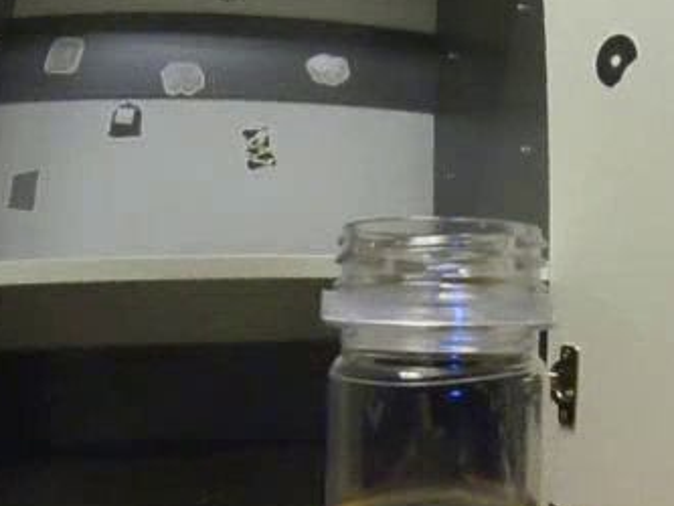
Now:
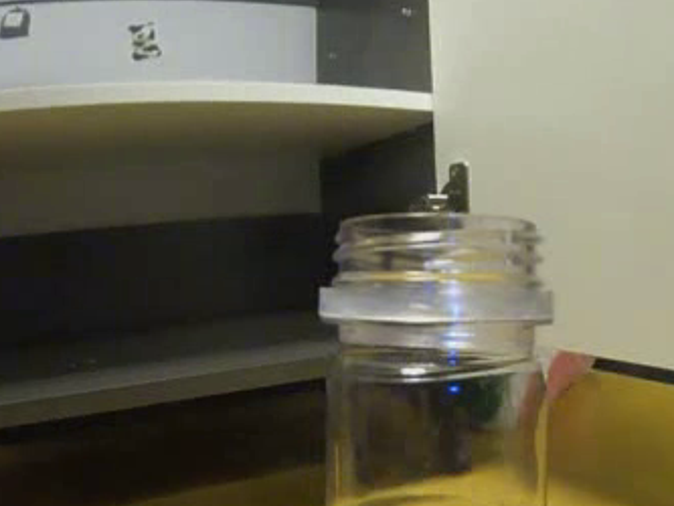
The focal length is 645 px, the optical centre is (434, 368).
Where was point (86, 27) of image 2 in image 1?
[199, 129]
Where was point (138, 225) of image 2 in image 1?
[252, 342]
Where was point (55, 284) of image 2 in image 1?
[168, 393]
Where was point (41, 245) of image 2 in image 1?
[155, 356]
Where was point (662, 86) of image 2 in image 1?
out of view
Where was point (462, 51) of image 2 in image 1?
[581, 215]
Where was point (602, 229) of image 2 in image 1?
out of view
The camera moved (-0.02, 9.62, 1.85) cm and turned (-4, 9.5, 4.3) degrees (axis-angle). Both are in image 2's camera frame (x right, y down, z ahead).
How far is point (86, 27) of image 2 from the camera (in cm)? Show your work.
In image 1: (199, 129)
Lens distortion: too large to triangulate
Depth ≈ 48.5 cm
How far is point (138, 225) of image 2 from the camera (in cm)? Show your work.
In image 1: (252, 342)
Lens distortion: too large to triangulate
Depth ≈ 53.5 cm
